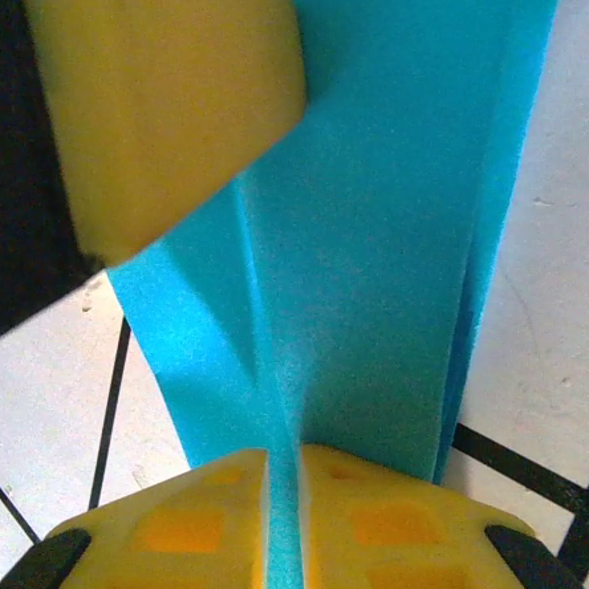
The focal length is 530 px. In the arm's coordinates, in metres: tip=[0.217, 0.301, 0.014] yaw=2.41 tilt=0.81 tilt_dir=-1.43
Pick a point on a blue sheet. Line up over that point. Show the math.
Blue sheet: at (308, 309)
Going straight down, the gripper lands at: (305, 464)
Error right in the picture ~ 0.005 m
Error up in the picture ~ 0.029 m
Picture right, in the arm's axes = (cos(yaw), sin(yaw)) = (cos(2.41), sin(2.41)) = (-0.744, 0.668)
Picture up, in the arm's axes = (-sin(yaw), cos(yaw)) = (-0.668, -0.744)
Move = error right * picture right + error up * picture up = 0.005 * (-0.744, 0.668) + 0.029 * (-0.668, -0.744) = (-0.023, -0.018) m
Target = tip + move = (0.217, 0.301) + (-0.023, -0.018) = (0.194, 0.283) m
Distance to move = sqrt((-0.023)**2 + (-0.018)**2) = 0.029 m
Lined up to begin with (within 0.02 m)? 0.029 >= 0.02, so no
